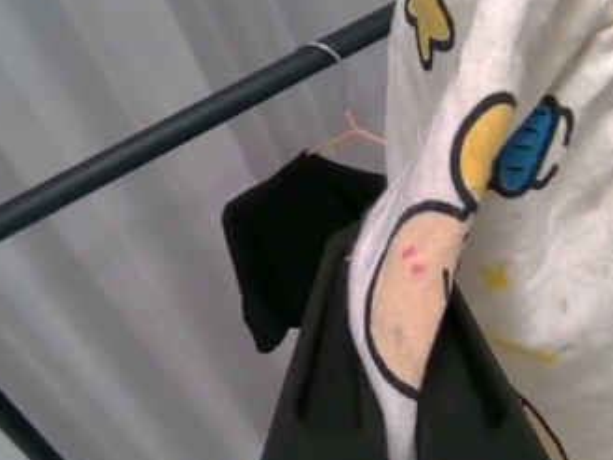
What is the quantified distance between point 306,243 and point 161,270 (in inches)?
22.91

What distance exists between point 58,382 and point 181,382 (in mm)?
251

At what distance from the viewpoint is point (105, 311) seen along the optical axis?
3.885 ft

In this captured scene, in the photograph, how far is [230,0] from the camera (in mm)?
1045

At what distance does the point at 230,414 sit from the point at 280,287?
2.512 feet

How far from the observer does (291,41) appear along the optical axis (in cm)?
110.5

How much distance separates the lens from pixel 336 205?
643mm

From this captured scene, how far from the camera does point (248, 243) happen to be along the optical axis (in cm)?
72.9

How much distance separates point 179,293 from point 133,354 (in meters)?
0.162

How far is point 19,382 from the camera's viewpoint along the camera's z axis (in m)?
1.159

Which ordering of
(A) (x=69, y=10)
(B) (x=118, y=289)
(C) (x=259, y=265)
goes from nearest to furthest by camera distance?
(C) (x=259, y=265) < (A) (x=69, y=10) < (B) (x=118, y=289)

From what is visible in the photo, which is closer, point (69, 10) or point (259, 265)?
point (259, 265)

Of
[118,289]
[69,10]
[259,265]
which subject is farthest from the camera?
[118,289]

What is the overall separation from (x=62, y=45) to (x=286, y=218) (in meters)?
0.527

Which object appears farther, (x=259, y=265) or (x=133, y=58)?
(x=133, y=58)

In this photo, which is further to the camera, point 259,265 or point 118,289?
point 118,289

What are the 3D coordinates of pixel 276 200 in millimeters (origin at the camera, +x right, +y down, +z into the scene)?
(-32, -31, 678)

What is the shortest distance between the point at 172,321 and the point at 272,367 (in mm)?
273

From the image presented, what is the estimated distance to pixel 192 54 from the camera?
3.449ft

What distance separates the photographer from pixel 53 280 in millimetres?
1115

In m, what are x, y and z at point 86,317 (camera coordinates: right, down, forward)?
(-0.420, 0.170, 1.169)

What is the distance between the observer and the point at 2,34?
92.5 centimetres

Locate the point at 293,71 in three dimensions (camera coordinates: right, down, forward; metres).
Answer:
(-0.011, -0.143, 0.562)
